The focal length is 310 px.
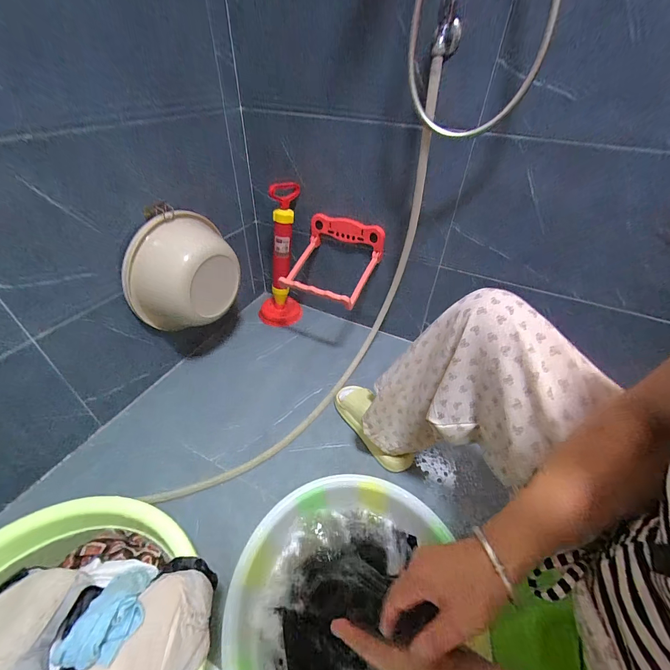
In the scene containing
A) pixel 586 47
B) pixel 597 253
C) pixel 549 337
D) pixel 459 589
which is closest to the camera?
pixel 459 589

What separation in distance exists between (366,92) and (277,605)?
3.446ft

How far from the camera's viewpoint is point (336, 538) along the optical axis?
555 millimetres

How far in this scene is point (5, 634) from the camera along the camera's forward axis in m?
0.377

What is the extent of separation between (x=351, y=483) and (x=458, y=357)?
0.308 metres

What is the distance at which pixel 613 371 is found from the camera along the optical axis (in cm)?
72.9

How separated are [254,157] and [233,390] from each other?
0.681m

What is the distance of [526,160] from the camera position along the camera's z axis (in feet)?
2.130

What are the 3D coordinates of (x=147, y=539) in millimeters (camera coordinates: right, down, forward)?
(-293, 319, 491)

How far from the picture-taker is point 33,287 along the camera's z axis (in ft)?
1.851

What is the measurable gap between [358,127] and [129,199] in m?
0.544

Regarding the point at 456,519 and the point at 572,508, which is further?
the point at 456,519

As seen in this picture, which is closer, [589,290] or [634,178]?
[634,178]

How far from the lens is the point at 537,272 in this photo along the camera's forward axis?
741 millimetres

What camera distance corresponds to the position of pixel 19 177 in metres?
0.499

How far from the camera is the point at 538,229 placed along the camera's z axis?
0.703m

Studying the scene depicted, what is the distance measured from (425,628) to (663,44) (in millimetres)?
833

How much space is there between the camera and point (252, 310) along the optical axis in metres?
1.111

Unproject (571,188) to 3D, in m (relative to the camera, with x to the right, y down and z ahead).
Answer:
(0.479, -0.296, 0.636)

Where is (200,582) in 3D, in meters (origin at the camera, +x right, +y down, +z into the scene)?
(-0.178, 0.330, 0.418)

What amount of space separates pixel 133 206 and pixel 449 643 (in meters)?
0.873

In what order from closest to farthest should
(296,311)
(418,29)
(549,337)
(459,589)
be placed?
(459,589) → (549,337) → (418,29) → (296,311)

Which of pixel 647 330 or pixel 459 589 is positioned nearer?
pixel 459 589
